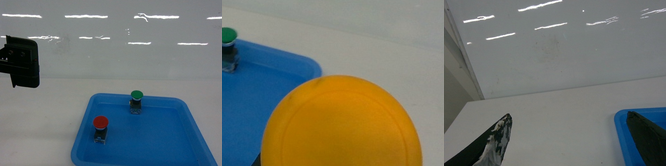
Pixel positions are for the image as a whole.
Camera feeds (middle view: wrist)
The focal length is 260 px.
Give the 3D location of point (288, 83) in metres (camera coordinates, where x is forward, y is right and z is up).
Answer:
(0.450, -0.079, -0.002)

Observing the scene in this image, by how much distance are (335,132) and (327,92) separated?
11mm

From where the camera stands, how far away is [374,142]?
0.067 m

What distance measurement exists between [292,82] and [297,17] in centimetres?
23.5

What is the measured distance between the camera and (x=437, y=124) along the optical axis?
47.6 centimetres

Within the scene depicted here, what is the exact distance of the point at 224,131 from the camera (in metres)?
0.351

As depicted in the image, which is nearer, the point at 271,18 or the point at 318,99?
the point at 318,99

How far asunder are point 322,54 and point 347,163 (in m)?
0.479

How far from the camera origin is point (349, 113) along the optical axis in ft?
0.221

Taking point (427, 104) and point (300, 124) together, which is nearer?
point (300, 124)

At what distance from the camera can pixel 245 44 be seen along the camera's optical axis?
0.450 metres

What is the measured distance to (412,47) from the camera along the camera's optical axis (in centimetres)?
64.1

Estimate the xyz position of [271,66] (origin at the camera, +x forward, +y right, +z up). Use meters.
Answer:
(0.465, -0.115, 0.030)

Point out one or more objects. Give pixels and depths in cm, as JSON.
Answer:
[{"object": "yellow button", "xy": [341, 144], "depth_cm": 6.6}]

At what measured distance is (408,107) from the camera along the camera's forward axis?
48.9 centimetres

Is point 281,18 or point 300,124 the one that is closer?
point 300,124

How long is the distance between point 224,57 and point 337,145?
1.278 ft

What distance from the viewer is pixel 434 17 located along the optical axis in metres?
0.635
